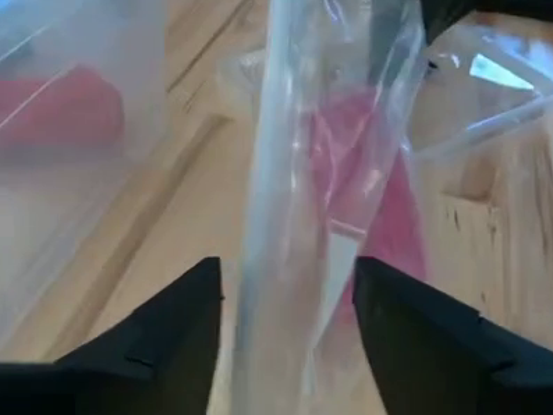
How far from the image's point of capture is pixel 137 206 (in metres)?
0.290

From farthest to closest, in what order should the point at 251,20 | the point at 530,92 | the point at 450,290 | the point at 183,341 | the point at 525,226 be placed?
the point at 251,20 > the point at 530,92 > the point at 525,226 > the point at 450,290 > the point at 183,341

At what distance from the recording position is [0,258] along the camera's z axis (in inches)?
9.97

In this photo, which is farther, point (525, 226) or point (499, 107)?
point (499, 107)

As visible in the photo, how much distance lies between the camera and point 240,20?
0.466 meters

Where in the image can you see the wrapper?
(322,156)

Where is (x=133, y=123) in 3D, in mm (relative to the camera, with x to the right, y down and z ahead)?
(-109, -64, 333)

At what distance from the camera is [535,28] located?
48.7 cm

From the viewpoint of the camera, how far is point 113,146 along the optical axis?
324 mm

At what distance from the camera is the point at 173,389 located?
0.064 m

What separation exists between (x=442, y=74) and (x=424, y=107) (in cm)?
5.9

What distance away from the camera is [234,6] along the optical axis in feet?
1.597

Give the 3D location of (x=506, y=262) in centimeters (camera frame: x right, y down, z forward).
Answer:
(13.8, 3.3, 28.6)

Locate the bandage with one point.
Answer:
(378,198)

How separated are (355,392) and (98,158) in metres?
0.228

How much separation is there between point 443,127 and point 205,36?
240 millimetres

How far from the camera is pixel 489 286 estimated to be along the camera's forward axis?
27.3cm

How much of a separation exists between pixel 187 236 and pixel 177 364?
0.216 m

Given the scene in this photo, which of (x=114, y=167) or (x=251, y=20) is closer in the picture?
(x=114, y=167)
